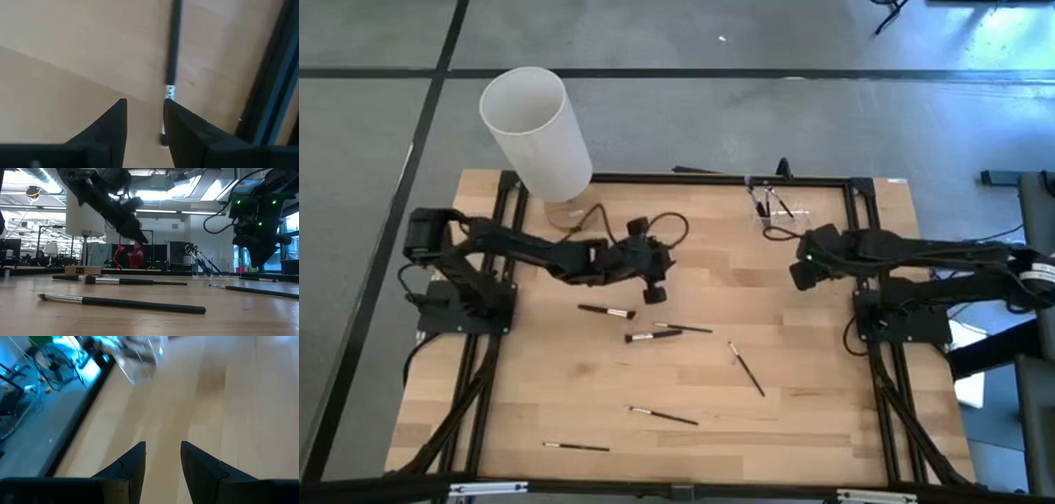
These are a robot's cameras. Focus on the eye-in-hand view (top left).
Operator: From fingertips to the black frame rail seen at (280, 62), what's the distance?
[A] 13cm
[B] 26cm
[C] 7cm
[D] 52cm
Robot: A
Operator: pointing at the brush seen at (173, 51): required horizontal and vertical move
[A] right: 3cm / down: 2cm
[B] right: 3cm / up: 2cm
[C] left: 3cm / down: 2cm
[D] left: 3cm / up: 2cm
Robot: B
Operator: How far into the scene is the brush seen at (173, 51), counting from the camera?
[A] 11cm
[B] 15cm
Robot: B
